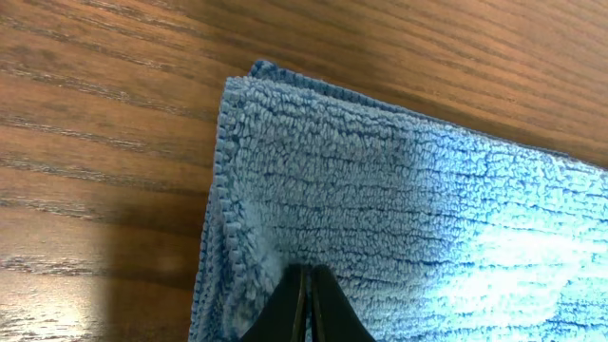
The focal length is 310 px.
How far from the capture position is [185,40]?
90mm

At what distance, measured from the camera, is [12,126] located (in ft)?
0.249

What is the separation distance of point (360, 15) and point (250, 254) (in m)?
0.091

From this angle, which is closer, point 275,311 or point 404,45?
point 275,311

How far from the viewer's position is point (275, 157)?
0.090 m

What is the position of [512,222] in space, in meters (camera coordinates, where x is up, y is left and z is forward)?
(-0.021, -0.083, 0.123)

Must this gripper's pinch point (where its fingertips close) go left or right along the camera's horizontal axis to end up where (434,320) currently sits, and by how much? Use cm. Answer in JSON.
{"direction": "right", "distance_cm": 4.8}

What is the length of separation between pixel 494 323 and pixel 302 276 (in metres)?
0.093

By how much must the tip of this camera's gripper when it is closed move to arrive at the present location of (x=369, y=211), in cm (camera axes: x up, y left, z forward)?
(2.1, -2.1, 0.5)

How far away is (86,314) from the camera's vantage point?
81 millimetres

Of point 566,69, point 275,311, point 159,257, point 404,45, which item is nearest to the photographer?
point 275,311

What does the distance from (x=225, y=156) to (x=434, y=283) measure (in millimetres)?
85

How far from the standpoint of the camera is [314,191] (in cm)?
9.4

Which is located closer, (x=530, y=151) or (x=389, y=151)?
(x=389, y=151)

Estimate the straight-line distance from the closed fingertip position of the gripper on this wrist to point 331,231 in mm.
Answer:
17

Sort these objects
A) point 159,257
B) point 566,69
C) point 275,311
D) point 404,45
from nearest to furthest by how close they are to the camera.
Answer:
1. point 275,311
2. point 159,257
3. point 404,45
4. point 566,69

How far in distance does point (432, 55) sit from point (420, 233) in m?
0.071

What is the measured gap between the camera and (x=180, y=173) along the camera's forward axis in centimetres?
9.0

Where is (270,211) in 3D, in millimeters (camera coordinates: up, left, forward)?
(-12, 11, 90)

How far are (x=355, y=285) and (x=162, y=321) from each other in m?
0.058

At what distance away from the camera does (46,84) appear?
0.078m

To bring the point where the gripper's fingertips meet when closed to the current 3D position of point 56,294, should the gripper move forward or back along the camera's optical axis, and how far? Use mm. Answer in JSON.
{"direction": "back", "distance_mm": 17}

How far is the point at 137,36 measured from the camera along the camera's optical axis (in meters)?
0.086

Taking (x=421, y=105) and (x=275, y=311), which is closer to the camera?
(x=275, y=311)

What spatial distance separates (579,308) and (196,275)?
6.70 inches

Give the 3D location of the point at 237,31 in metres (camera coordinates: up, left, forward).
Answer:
(0.044, 0.021, 0.096)

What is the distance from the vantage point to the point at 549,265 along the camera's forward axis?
0.438ft
